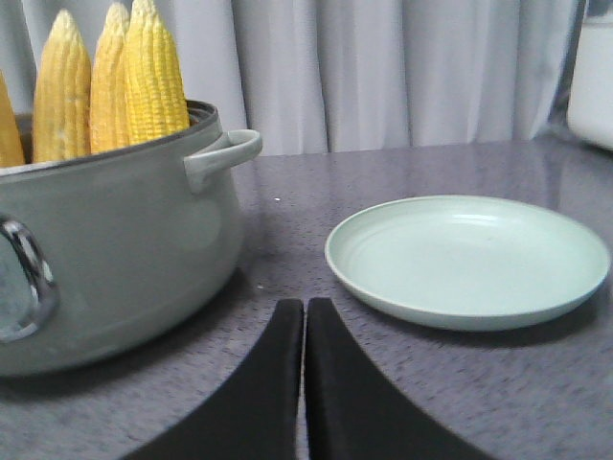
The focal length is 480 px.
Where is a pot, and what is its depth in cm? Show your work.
Pixel: (122, 240)
Endpoints: (94, 156), (158, 333)
Apparent size = sqrt((158 - 94)^2 + (333 - 156)^2) = 188 px
True size ≈ 11.8 cm
Distance = focal length * true size / apparent size = 480 * 11.8 / 188 = 30.1 cm
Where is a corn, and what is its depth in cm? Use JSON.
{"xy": [60, 133], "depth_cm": 39.5}
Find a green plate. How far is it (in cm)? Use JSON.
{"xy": [445, 261], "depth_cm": 38.2}
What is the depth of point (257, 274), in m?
0.407
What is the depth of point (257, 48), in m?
0.715
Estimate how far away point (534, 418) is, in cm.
24.1
